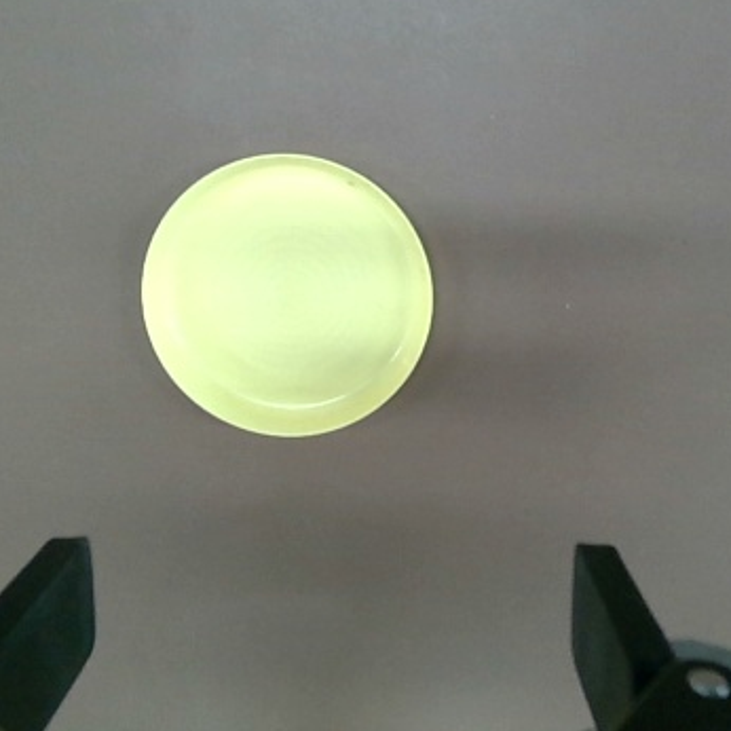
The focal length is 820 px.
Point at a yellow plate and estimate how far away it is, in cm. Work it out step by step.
Pixel: (288, 271)
Edge pixels: (142, 295), (432, 295)
Span in the image = 432 - 142 = 290 px
Physical span ~ 18.7 cm
Distance from the camera = focal length * physical span / span in the image = 820 * 18.7 / 290 = 52.9 cm
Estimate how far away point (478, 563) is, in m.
0.572
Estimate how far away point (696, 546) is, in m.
0.567
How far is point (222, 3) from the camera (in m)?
0.508
